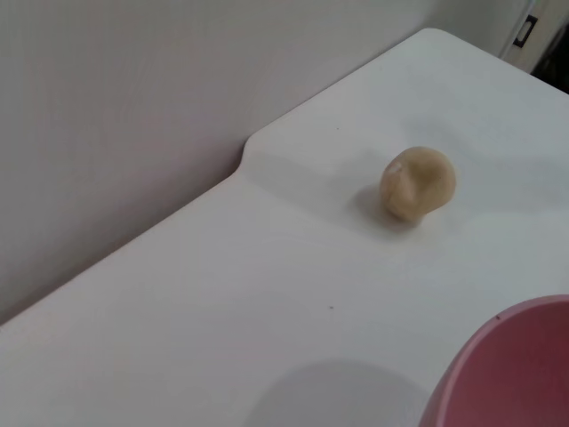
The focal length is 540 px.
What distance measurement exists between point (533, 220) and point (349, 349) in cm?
23.3

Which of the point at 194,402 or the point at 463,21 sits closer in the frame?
the point at 194,402

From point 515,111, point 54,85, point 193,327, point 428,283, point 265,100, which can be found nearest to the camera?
point 54,85

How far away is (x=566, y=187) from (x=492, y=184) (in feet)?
0.263

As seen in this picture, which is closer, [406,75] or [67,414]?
[67,414]

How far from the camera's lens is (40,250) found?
1.156 feet

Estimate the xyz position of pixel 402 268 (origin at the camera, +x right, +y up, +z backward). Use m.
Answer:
(0.095, -0.040, -0.415)

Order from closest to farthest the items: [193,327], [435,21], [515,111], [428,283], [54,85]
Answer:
1. [54,85]
2. [193,327]
3. [428,283]
4. [515,111]
5. [435,21]

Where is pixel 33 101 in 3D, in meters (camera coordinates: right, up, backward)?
(-0.127, 0.059, -0.283)

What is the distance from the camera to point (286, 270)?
1.291ft

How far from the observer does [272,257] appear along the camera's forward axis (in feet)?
1.312

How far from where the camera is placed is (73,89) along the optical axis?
299 millimetres

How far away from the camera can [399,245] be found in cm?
43.2

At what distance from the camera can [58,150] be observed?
31.6cm

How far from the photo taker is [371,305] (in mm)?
385

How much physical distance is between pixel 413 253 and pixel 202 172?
0.614 feet

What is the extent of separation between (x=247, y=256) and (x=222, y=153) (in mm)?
116

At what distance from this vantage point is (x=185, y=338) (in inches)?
13.45

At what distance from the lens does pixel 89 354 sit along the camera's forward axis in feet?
1.062

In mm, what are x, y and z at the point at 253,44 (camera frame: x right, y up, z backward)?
(-19, 132, -417)

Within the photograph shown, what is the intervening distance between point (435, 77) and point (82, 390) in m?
0.504

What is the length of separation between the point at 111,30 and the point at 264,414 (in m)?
0.233
